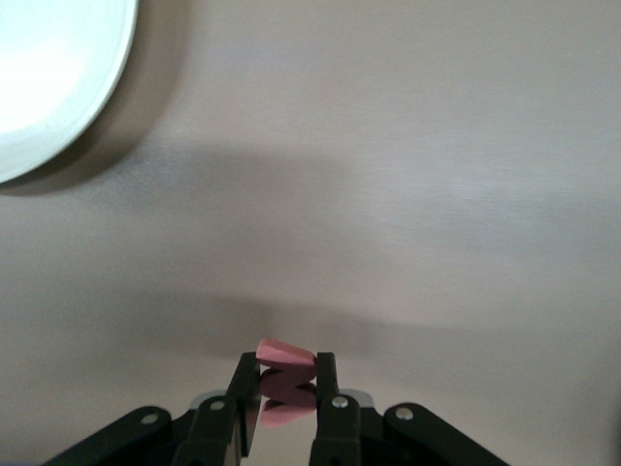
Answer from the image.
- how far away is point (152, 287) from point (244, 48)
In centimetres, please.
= 13.5
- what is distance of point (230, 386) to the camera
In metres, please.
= 0.131
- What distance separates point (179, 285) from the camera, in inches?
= 8.1
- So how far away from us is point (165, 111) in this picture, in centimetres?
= 19.2
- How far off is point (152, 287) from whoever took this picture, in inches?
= 8.1
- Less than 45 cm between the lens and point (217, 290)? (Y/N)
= Y
